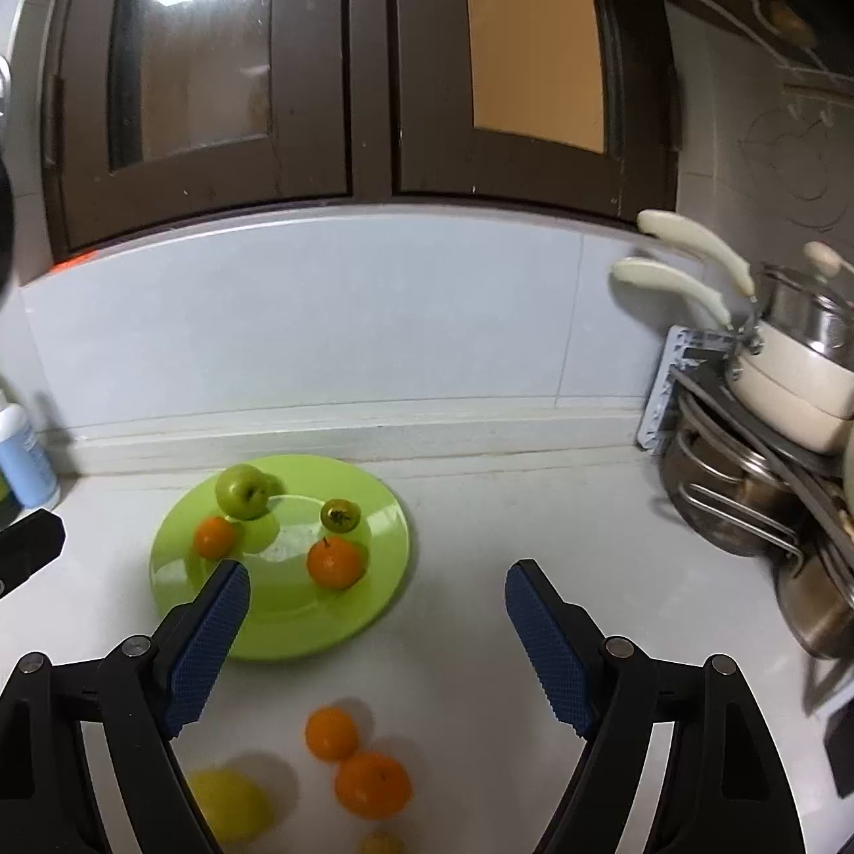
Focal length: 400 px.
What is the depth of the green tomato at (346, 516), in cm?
34.1
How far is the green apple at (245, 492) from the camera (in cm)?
35.9
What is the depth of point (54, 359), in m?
0.345
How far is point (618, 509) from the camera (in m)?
0.362
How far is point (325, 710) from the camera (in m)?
0.204
